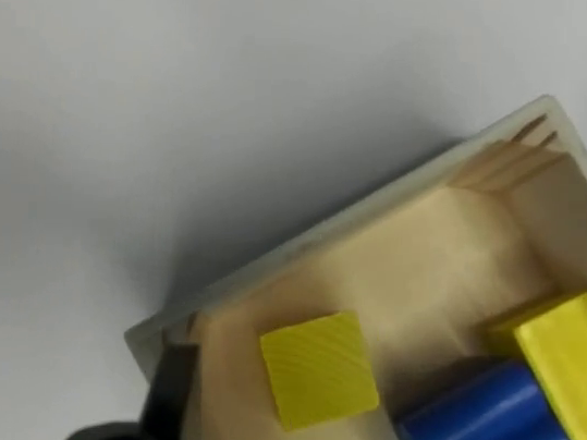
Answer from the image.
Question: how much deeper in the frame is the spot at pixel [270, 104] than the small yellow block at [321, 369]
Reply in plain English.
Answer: Behind the small yellow block at [321, 369], at a greater camera distance, sits the spot at pixel [270, 104], by 4.6 cm.

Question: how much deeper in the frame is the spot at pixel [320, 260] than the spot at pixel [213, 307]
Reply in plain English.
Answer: Behind the spot at pixel [213, 307], at a greater camera distance, sits the spot at pixel [320, 260], by 5.0 cm.

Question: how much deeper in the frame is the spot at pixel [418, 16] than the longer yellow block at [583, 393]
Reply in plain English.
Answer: Behind the longer yellow block at [583, 393], at a greater camera distance, sits the spot at pixel [418, 16], by 5.5 cm.

